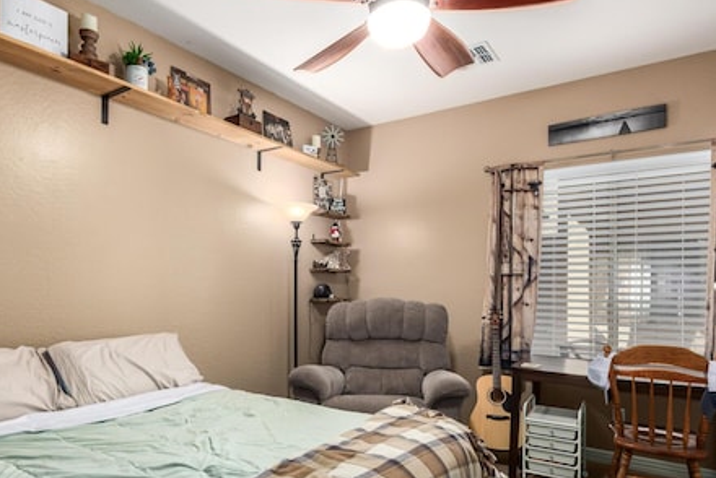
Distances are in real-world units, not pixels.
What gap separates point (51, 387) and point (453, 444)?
1.76 metres

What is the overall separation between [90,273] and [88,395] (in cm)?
76

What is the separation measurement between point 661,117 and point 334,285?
2769mm

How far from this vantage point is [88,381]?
2160mm

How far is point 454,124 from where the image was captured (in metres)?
4.21

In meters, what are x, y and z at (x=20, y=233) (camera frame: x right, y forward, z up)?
(-1.70, 2.31, 0.03)

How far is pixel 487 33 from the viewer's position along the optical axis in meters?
3.06

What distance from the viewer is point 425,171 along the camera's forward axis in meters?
4.31

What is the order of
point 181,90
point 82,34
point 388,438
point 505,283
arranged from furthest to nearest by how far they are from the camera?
point 505,283, point 181,90, point 82,34, point 388,438

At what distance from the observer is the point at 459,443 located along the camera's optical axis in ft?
5.70

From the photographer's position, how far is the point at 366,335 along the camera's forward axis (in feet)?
12.2

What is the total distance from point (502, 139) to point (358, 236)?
1.49 meters

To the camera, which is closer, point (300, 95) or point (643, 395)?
point (643, 395)

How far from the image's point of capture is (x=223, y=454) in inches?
60.0

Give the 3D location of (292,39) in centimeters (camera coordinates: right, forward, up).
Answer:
(-42, 311, 124)

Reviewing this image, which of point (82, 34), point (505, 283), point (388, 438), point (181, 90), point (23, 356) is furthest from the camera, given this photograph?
point (505, 283)

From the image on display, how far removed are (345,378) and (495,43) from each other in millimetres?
2472

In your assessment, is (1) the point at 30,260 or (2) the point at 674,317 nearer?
(1) the point at 30,260

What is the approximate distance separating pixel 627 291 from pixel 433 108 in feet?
6.83

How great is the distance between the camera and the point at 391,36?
214 centimetres

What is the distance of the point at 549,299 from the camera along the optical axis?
12.4 feet

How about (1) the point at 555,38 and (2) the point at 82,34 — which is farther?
(1) the point at 555,38

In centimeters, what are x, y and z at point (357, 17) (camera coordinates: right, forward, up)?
(-2, 288, 126)
